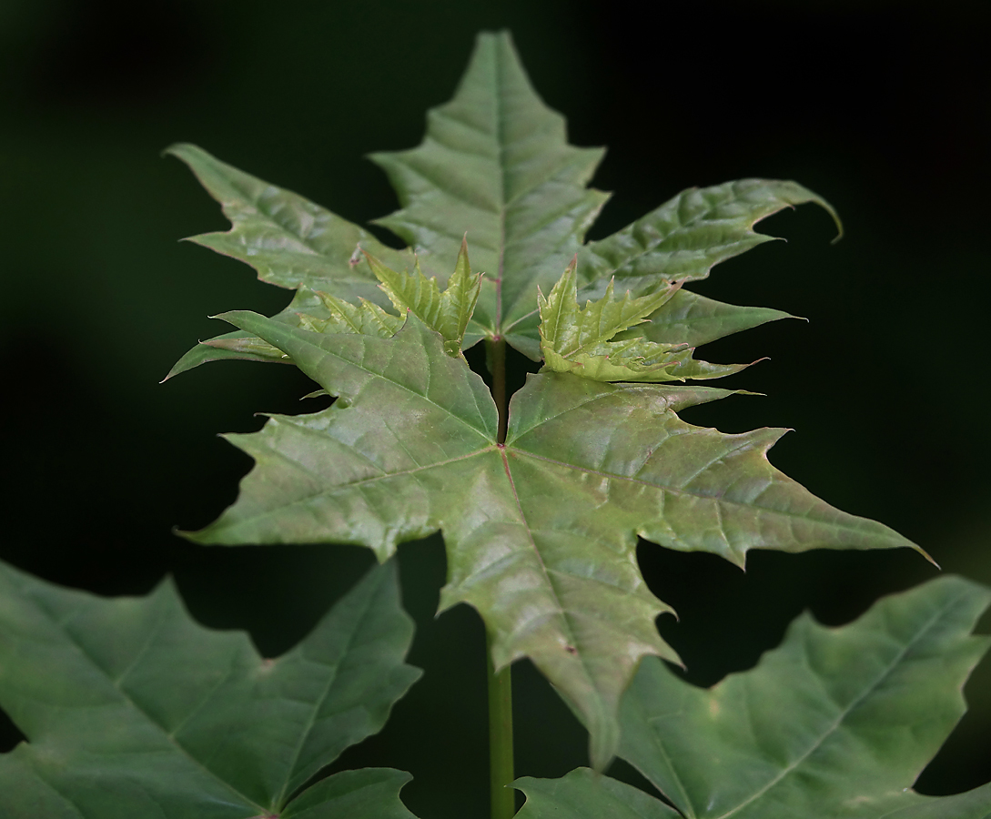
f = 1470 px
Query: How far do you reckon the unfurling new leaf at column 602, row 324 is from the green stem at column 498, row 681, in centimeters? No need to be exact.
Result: About 5 cm, straight-line.
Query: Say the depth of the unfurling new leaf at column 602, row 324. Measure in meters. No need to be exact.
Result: It's roughly 0.20 m from the lens.
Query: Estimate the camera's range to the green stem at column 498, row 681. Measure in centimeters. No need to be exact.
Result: Looks like 20 cm.
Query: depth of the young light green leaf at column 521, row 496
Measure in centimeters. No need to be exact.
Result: Approximately 19 cm.
